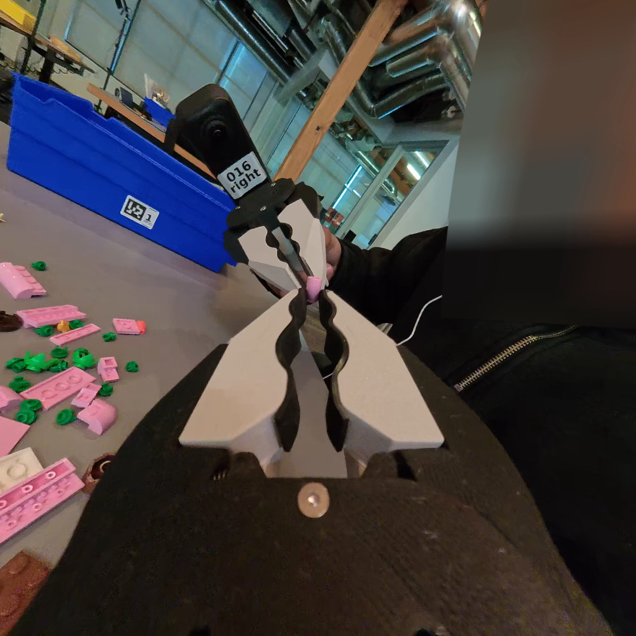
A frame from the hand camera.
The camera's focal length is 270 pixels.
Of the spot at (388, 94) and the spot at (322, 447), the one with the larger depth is the spot at (388, 94).
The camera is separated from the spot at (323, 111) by 2.45 m.
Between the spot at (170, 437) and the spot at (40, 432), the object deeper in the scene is the spot at (40, 432).
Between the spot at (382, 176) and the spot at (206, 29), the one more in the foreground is the spot at (382, 176).
